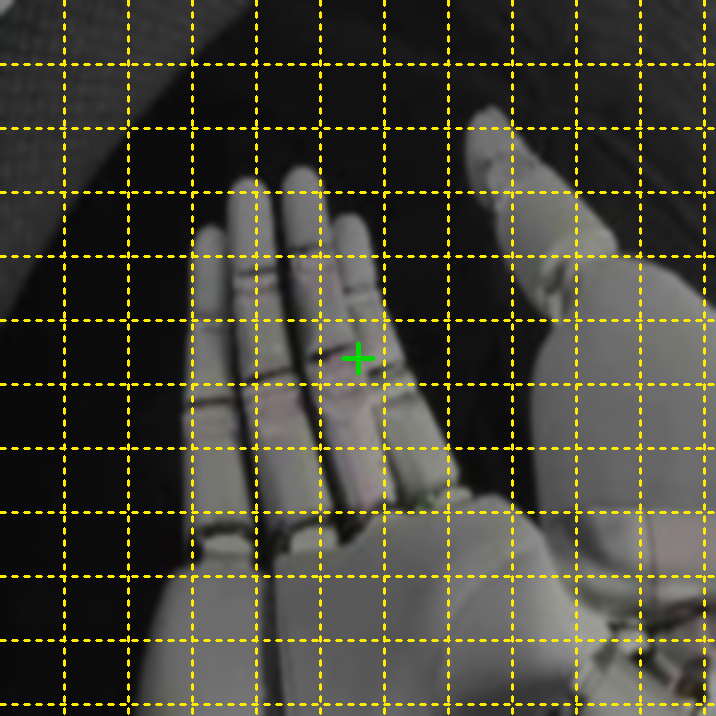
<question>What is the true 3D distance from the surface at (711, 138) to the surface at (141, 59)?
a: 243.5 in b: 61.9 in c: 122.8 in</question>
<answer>b</answer>
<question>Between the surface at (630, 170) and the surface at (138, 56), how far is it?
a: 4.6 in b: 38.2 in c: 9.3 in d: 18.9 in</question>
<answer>b</answer>
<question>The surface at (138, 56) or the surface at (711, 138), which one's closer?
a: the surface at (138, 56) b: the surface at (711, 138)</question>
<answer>a</answer>
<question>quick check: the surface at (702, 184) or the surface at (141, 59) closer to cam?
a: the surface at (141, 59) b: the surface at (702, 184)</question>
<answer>a</answer>
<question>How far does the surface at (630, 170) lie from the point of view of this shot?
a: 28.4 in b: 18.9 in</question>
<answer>a</answer>
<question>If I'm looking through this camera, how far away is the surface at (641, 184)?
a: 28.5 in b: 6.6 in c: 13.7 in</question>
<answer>a</answer>
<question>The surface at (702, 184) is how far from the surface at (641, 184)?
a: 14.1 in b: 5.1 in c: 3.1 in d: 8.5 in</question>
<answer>a</answer>
